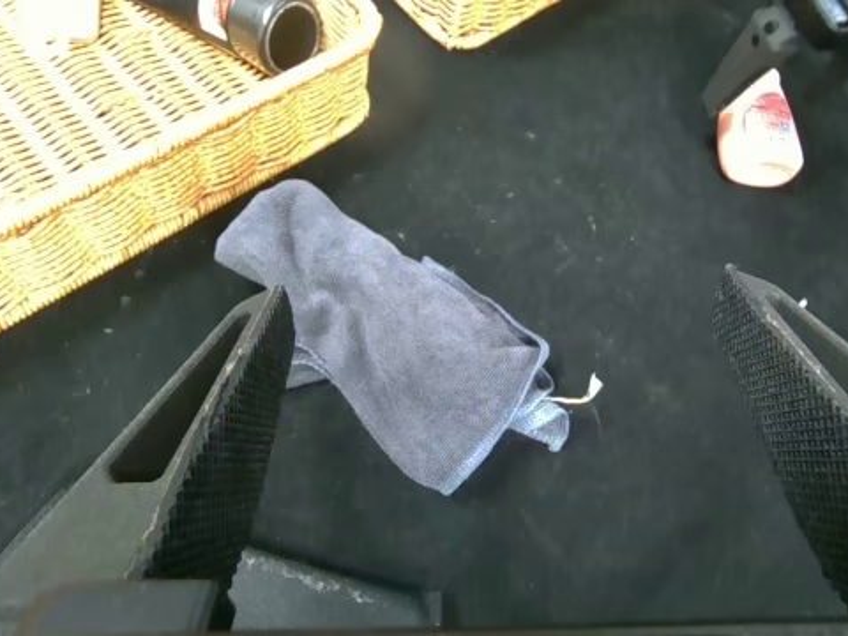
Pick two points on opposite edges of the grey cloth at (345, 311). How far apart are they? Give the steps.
Actual span ≈ 15.9 cm
Opposite edges: (230, 226), (504, 428)
Span in pixels = √((504 − 230)² + (428 − 226)²) = 340 px
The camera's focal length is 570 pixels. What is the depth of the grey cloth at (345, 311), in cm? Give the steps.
Depth = focal length × actual span / span in pixels = 570 × 15.9 / 340 = 26.7 cm
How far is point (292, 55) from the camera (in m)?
0.327
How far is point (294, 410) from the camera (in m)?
0.283
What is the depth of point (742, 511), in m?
0.304
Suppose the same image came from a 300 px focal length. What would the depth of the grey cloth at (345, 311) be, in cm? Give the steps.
Depth = focal length × actual span / span in pixels = 300 × 15.9 / 340 = 14.0 cm
